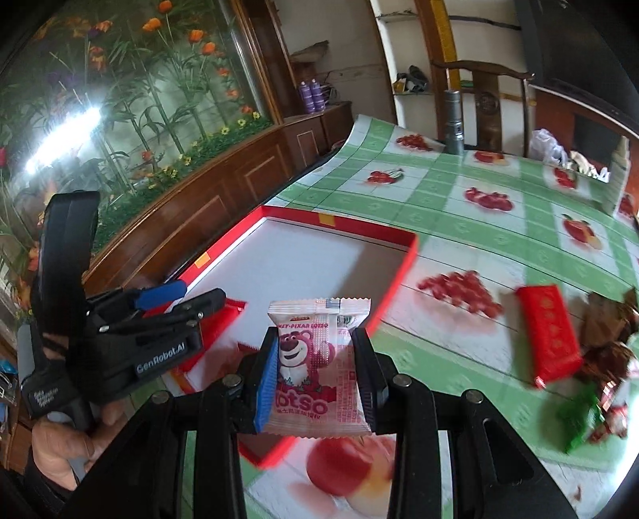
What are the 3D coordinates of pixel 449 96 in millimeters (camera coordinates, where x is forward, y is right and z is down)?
(366, 280, -367)

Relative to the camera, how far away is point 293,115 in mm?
1355

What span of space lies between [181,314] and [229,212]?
1093 millimetres

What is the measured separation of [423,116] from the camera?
3.820 ft

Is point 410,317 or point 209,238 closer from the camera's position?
point 410,317

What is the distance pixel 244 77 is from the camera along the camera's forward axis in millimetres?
1009

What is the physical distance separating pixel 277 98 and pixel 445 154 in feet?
4.234

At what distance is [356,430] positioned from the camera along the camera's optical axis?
89 mm

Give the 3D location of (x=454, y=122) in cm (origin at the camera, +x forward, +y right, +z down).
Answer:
(40.3, 30.1, -32.1)

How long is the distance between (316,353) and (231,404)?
0.048 m

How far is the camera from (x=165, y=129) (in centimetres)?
81.1

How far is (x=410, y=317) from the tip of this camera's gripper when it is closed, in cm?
12.7

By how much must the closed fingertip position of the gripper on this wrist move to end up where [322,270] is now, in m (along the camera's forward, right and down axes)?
(0.154, 0.006, -0.037)

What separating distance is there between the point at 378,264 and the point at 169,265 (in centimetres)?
97.1

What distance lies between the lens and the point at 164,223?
0.872m

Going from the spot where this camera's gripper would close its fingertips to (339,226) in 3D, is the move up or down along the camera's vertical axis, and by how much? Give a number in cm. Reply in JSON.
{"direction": "up", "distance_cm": 9.3}

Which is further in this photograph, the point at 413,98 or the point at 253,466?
the point at 413,98

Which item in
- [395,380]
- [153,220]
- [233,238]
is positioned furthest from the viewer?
[153,220]

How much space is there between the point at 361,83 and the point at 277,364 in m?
1.772

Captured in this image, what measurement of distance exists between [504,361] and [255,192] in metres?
1.282

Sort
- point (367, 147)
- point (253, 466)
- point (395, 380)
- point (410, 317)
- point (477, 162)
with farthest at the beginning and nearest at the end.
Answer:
1. point (367, 147)
2. point (477, 162)
3. point (410, 317)
4. point (253, 466)
5. point (395, 380)

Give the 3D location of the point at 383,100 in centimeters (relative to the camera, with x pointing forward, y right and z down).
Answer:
(127.9, 43.9, -110.0)

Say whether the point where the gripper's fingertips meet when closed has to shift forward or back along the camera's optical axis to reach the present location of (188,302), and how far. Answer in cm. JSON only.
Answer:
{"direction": "forward", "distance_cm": 3.2}

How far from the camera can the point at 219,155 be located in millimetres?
1025

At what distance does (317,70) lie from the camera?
1.336 meters

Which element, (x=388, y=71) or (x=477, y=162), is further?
(x=388, y=71)

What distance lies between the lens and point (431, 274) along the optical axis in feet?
0.807
